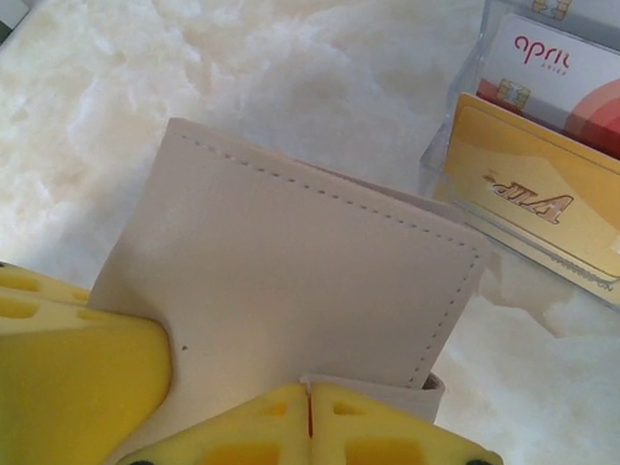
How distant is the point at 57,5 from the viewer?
33.6cm

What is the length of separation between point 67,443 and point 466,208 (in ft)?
0.590

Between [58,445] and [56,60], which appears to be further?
[56,60]

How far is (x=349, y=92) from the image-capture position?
25.5cm

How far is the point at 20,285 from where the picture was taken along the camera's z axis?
95mm

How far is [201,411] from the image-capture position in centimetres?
9.5

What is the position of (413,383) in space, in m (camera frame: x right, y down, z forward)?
(0.020, 0.029, 0.093)

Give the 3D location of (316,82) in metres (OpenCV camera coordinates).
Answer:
(0.004, -0.081, 0.262)

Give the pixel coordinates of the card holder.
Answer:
[293,258]

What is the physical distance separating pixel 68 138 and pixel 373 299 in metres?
0.274

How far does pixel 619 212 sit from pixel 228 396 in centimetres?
14.8

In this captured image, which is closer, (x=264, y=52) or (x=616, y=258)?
(x=616, y=258)

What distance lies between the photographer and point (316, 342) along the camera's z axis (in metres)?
0.093

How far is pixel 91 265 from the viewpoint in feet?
0.888

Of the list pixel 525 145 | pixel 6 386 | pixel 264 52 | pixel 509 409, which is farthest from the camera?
pixel 264 52

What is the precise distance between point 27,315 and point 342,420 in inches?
2.12

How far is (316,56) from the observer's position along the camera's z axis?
0.872 feet

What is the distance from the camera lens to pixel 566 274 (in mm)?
200
